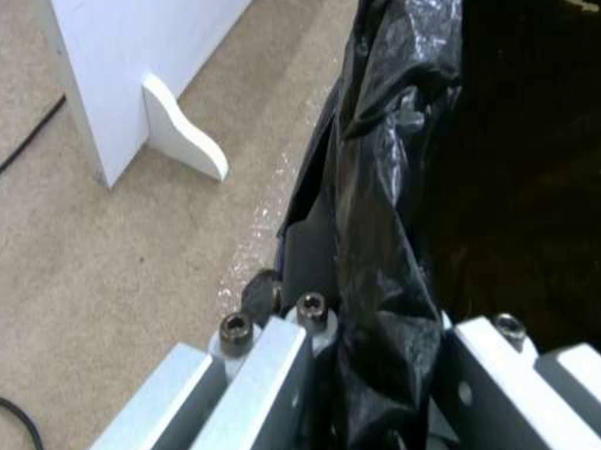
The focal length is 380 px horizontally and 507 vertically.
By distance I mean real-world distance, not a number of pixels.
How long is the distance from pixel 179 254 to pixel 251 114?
25.8cm

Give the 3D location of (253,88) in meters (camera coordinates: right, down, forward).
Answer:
(-0.093, -0.205, 0.759)

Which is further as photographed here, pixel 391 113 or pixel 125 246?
pixel 125 246

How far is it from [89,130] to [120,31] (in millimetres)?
107

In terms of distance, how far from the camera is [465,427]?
85mm

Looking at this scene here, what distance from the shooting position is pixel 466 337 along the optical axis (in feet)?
0.275

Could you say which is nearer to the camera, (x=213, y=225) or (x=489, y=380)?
(x=489, y=380)

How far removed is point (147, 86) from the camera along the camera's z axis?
22.67 inches

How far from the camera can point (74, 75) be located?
0.451 m

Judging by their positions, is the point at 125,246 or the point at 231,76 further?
the point at 231,76

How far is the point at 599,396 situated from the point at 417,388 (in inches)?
1.32

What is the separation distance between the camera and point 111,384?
0.486 meters

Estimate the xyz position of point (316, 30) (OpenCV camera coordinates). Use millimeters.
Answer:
(38, -338, 873)

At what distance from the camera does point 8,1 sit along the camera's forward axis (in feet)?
2.504

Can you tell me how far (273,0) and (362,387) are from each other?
0.922m

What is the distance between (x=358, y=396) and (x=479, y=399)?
2.5 centimetres

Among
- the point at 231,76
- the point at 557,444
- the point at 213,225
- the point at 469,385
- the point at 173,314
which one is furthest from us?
the point at 231,76

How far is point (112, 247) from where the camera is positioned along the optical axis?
0.566 m

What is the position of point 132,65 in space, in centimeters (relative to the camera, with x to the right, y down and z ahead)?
(-24.0, -17.1, 54.2)

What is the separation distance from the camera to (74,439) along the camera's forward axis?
0.454 m

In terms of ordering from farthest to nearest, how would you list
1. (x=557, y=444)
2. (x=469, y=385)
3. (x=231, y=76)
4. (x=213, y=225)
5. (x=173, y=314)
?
(x=231, y=76) → (x=213, y=225) → (x=173, y=314) → (x=469, y=385) → (x=557, y=444)

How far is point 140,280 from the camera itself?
55.0cm

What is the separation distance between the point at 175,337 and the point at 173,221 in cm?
14.6
